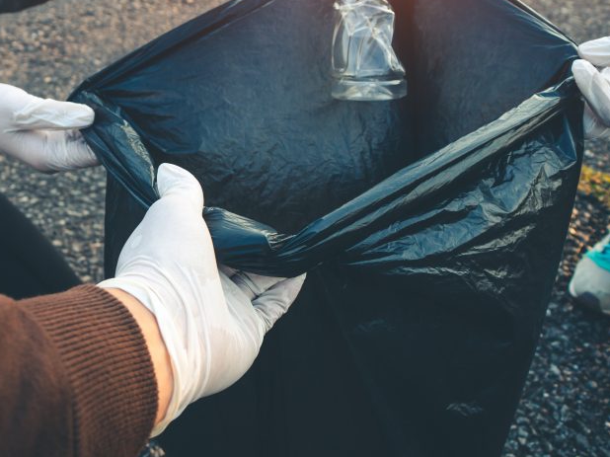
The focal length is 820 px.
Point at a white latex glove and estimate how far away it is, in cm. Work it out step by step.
Position in the image: (196, 293)
Opposite edges: (160, 166), (229, 384)
Size in pixels = sqrt((229 - 160)**2 + (384 - 166)**2) = 229 px
Real size ~ 16.1 cm
Depth = focal length * real size / size in pixels = 820 * 16.1 / 229 = 57.7 cm
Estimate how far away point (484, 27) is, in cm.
70.1
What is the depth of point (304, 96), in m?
0.72
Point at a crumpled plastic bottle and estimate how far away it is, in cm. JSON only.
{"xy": [369, 3], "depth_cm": 72.0}
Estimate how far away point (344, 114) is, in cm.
72.5
